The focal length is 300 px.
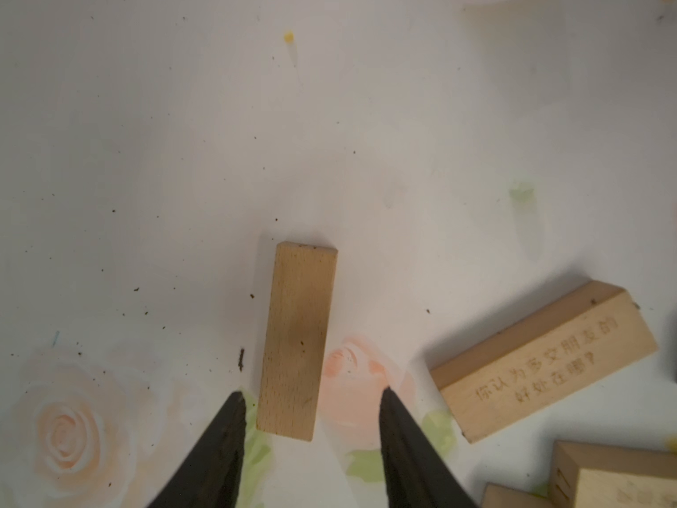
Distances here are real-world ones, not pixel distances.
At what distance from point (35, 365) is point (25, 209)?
76mm

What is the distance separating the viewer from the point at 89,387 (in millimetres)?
146

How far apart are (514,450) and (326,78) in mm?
174

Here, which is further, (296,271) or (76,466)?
(76,466)

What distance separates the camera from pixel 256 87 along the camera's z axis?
0.13 metres

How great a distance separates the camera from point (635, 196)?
0.422 feet

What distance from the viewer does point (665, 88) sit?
0.12 meters

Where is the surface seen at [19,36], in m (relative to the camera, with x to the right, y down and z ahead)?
(-0.155, -0.099, 0.128)

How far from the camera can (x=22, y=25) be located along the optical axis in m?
0.13

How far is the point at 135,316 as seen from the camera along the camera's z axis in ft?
0.46

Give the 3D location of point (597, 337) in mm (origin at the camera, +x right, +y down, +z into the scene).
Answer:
(95, 28, 119)

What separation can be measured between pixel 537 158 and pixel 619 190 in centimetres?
3.4

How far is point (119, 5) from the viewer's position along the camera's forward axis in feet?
0.41

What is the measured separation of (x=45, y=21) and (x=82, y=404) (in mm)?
179

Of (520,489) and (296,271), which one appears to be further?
(520,489)

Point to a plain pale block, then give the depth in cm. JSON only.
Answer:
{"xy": [297, 334], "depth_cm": 12.6}

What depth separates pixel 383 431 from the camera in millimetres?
95
